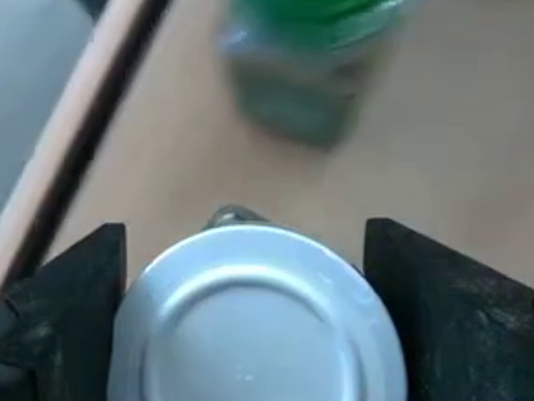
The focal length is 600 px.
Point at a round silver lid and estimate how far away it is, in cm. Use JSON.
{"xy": [258, 378], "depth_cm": 8.7}
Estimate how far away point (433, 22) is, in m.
0.22
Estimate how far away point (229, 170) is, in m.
0.22
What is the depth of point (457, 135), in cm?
21.5
